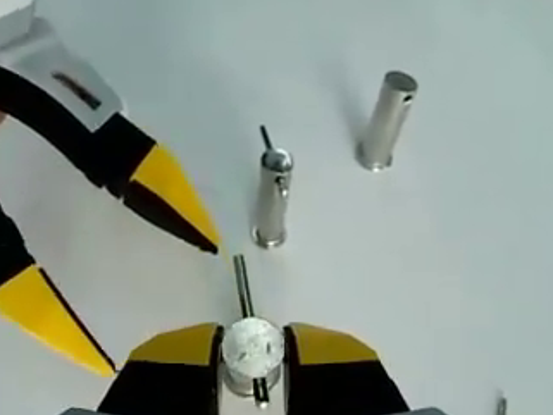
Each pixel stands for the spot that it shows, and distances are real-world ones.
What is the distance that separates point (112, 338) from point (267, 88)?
0.674ft

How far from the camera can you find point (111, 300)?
0.171 m

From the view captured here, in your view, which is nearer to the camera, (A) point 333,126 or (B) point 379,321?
(B) point 379,321

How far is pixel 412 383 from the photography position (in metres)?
0.159

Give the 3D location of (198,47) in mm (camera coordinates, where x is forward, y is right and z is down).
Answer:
(297, -67, -142)

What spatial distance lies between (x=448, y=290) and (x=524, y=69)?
31.8cm

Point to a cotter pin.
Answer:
(245, 286)

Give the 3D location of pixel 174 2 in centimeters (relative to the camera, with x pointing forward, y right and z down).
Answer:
(35.0, -11.0, -22.8)

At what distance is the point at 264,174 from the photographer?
15.0 centimetres

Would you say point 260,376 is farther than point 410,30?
No

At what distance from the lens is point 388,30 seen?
1.123 feet

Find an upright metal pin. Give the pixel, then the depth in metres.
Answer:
[250,357], 0.104 metres

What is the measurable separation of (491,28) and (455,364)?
434mm

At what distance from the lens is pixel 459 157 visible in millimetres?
246

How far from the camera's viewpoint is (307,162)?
0.760 feet

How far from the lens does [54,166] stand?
0.213 metres

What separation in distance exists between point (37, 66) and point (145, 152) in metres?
0.061

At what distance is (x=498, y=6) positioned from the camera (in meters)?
0.447

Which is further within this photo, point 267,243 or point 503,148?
point 503,148
